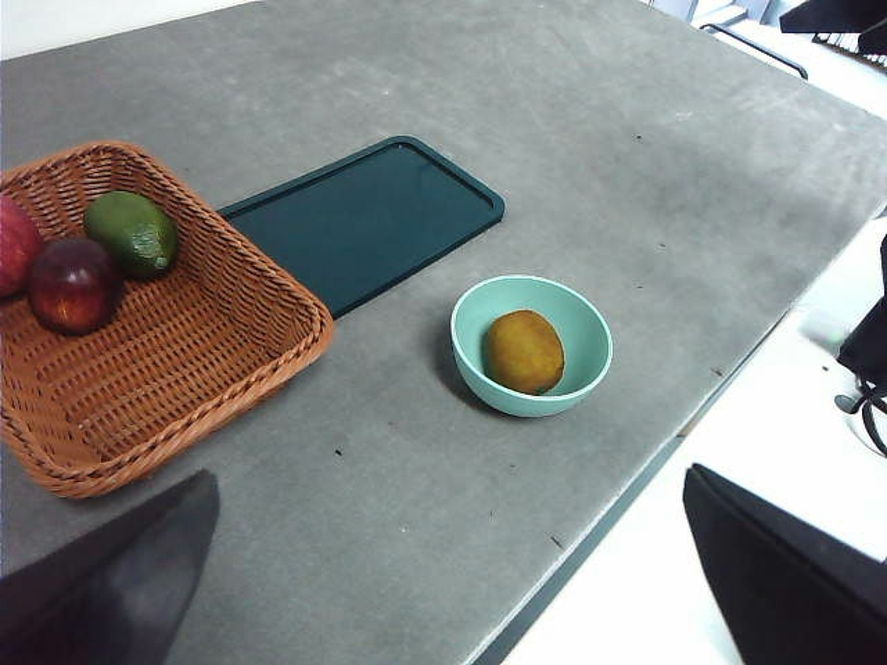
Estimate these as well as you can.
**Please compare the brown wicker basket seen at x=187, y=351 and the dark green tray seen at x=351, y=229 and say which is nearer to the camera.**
the brown wicker basket

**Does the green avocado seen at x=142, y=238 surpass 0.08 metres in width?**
no

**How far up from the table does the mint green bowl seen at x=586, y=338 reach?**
roughly 0.046 metres

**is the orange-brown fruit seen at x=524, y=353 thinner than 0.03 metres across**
no

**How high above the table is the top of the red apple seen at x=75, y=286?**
roughly 0.070 metres

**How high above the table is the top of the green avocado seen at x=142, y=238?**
roughly 0.065 metres

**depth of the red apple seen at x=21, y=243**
roughly 0.443 metres

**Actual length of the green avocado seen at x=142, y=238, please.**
roughly 0.074 metres

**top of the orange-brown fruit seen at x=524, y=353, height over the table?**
roughly 0.044 metres

